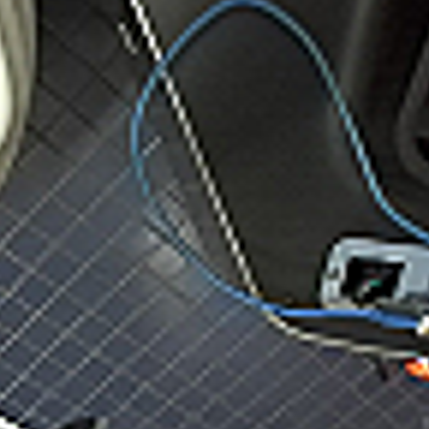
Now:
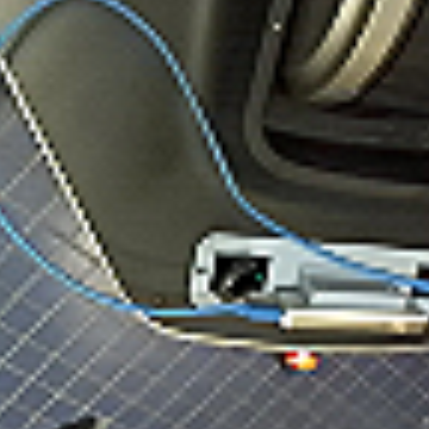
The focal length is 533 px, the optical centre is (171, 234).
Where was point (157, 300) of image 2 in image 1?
[288, 300]
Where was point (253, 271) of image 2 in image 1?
[387, 277]
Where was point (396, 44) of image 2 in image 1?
out of view
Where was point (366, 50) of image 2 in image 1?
out of view
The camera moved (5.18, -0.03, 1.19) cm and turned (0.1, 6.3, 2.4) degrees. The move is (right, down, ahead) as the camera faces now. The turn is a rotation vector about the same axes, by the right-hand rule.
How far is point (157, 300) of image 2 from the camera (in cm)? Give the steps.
Same point in image 1: (288, 300)
Lens distortion: small
Without the rotation = (288, 300) rotated by (-0.1, -6.3, -2.4) degrees = (230, 296)
Parallax in x = 230 − 157 = 73 px
Pixels from centre = 230 − 171 = 59 px
Depth = (focal length × move right − pixels from centre × move ahead) ÷ parallax = (533 × 5.18 − 59 × 1.19) ÷ 73 = (2760.94 − 70.21) ÷ 73 = 2690.73 ÷ 73 = 36.9 cm
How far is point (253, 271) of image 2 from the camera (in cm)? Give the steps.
Same point in image 1: (387, 277)
Lens distortion: small
Without the rotation = (387, 277) rotated by (-0.1, -6.3, -2.4) degrees = (323, 269)
Parallax in x = 323 − 253 = 70 px
Pixels from centre = 323 − 171 = 152 px
Depth = (focal length × move right − pixels from centre × move ahead) ÷ parallax = (533 × 5.18 − 152 × 1.19) ÷ 70 = (2760.94 − 180.88) ÷ 70 = 2580.06 ÷ 70 = 36.9 cm
